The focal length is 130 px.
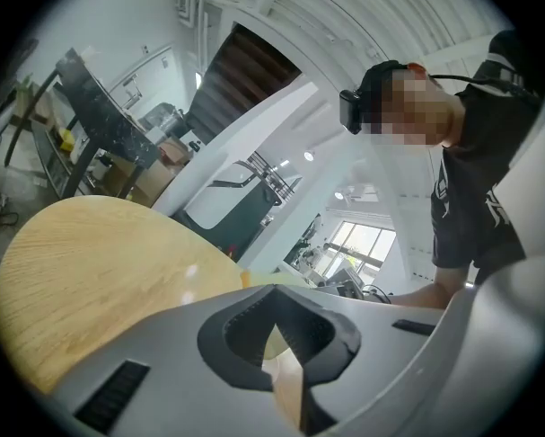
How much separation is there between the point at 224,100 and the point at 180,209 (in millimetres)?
2035

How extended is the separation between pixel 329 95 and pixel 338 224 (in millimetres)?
7305

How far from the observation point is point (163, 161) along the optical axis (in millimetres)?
1171

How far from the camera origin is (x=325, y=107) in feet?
14.316

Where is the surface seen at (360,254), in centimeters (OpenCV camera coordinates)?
(423.2, 178.0, 574.9)

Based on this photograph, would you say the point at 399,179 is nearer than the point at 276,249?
No

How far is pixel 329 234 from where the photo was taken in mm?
7517

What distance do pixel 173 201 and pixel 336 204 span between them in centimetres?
807.5

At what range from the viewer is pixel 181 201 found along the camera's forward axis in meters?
1.278

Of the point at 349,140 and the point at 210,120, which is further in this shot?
the point at 210,120

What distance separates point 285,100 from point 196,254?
1.698 meters

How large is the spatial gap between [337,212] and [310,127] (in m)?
5.091

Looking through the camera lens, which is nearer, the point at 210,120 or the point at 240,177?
the point at 240,177

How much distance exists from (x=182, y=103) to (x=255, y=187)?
3690 millimetres

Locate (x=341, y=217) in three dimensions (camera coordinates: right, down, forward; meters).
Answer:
(4.115, -0.070, 7.540)

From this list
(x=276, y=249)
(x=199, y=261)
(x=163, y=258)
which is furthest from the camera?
(x=276, y=249)

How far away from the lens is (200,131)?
7.897 ft

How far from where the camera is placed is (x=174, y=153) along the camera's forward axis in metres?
1.229

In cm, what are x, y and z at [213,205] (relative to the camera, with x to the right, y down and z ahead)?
(-57.6, -12.5, 125.8)

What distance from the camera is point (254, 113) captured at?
105.4 centimetres

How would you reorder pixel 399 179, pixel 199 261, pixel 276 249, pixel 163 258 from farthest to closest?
pixel 399 179 → pixel 276 249 → pixel 199 261 → pixel 163 258

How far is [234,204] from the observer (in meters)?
1.328

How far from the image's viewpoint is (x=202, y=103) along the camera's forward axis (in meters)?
1.928
